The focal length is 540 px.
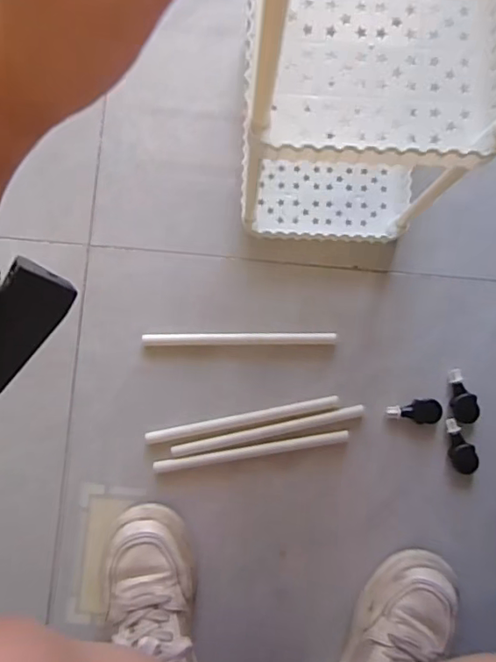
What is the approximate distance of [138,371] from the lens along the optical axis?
642mm

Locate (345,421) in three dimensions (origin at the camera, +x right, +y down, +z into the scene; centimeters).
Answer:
(11.5, 10.6, 62.9)

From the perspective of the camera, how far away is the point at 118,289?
654 millimetres

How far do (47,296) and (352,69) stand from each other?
12.15 inches

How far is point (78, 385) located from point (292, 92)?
0.405 meters

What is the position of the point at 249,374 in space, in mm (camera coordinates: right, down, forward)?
(2, 52, 635)

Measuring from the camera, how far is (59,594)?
0.622m

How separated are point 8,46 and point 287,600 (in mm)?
613

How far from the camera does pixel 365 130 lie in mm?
410

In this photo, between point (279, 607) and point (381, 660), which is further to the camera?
point (279, 607)

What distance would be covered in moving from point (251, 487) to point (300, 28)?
0.473m

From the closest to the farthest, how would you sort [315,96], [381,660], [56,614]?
1. [315,96]
2. [381,660]
3. [56,614]

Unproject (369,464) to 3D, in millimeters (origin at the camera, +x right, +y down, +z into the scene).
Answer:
(142, 156, 628)

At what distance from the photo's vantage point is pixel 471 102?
1.394ft

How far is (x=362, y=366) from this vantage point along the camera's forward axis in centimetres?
63.3

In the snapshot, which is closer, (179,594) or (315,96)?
(315,96)

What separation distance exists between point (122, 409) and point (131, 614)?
21.9 centimetres

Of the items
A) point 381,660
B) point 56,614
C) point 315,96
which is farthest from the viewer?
point 56,614

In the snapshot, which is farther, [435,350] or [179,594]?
[435,350]

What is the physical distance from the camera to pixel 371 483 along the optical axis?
627 millimetres

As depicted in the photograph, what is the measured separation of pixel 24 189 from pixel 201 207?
0.702ft

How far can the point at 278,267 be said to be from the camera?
2.131 ft

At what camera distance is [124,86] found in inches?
25.86
